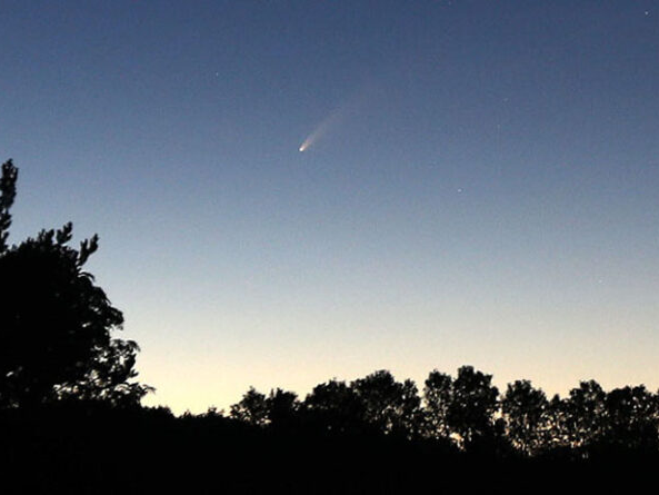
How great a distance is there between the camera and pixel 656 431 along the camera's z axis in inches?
840

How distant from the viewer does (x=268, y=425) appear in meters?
22.7

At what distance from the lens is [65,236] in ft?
79.5

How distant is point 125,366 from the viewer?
27292 mm

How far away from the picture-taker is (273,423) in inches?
893

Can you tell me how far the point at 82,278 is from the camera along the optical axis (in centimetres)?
2402

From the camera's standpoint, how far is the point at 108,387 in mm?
26899

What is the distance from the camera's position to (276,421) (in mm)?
22883
